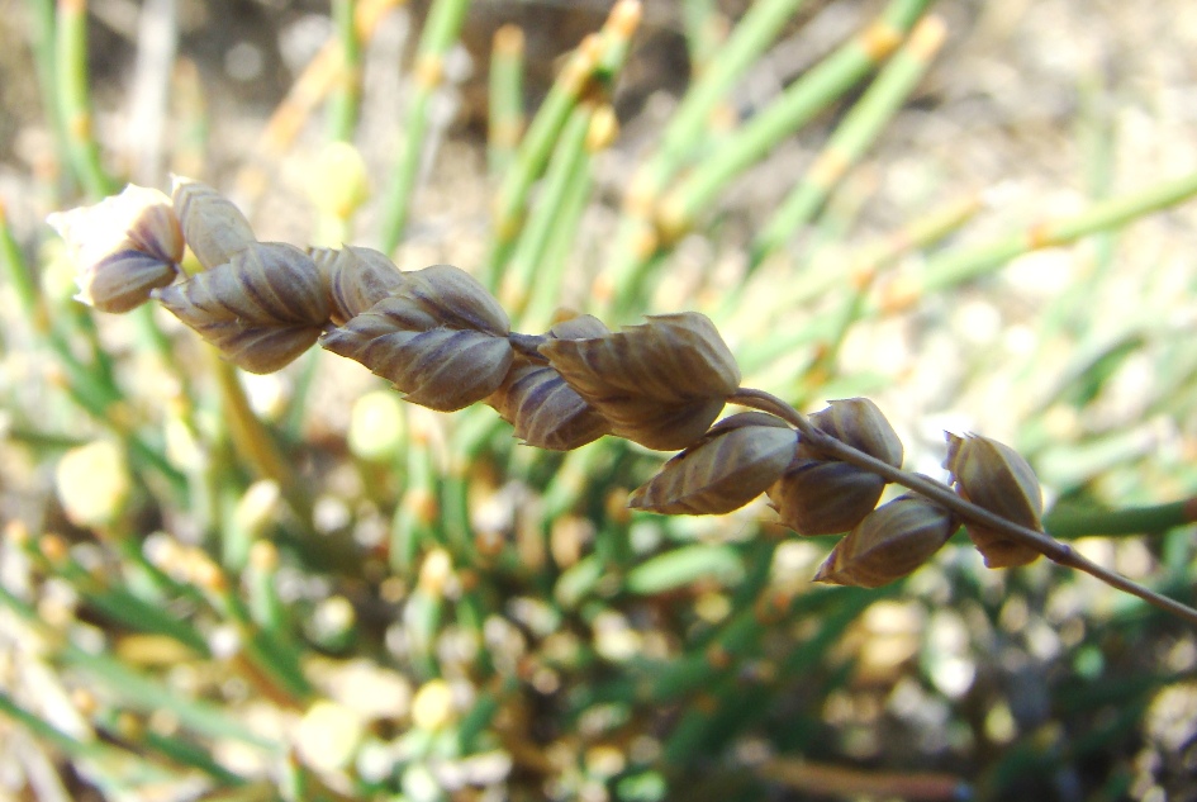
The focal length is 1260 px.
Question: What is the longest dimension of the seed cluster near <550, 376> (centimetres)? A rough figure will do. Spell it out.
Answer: Four centimetres

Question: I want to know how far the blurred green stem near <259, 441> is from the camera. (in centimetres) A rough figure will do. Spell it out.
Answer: Seven centimetres

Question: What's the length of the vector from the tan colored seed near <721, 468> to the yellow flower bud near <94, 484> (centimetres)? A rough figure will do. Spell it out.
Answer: Four centimetres

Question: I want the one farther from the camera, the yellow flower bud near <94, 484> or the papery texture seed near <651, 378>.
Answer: The yellow flower bud

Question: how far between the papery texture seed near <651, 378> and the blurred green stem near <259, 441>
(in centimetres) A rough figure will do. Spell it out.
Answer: Four centimetres

